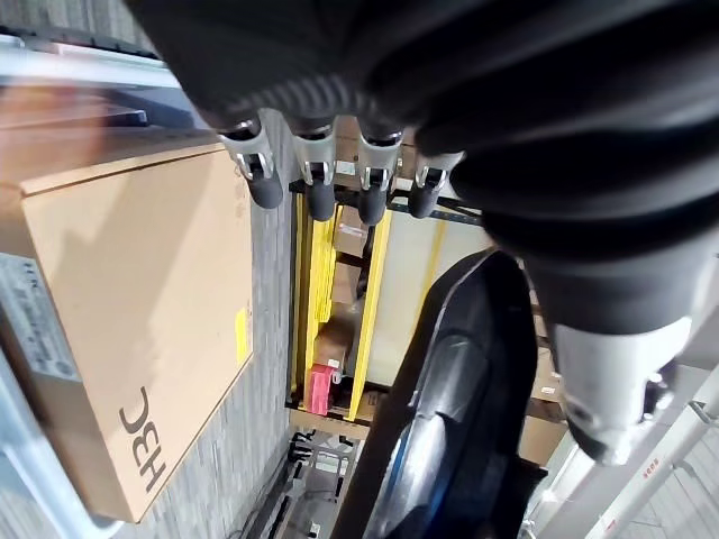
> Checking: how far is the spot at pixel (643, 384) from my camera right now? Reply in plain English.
It's 14.7 cm away.
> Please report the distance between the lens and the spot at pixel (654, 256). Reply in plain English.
Approximately 9.2 cm.
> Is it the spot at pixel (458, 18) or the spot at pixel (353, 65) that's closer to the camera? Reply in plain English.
It's the spot at pixel (458, 18).
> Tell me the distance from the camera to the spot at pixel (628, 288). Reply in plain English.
Roughly 10.3 cm from the viewpoint.
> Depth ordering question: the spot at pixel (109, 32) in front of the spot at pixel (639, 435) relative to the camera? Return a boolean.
false
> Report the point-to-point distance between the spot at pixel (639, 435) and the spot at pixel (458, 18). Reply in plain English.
Best guess: 22.9 cm.
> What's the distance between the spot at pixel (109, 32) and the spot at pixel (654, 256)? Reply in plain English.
About 97.9 cm apart.
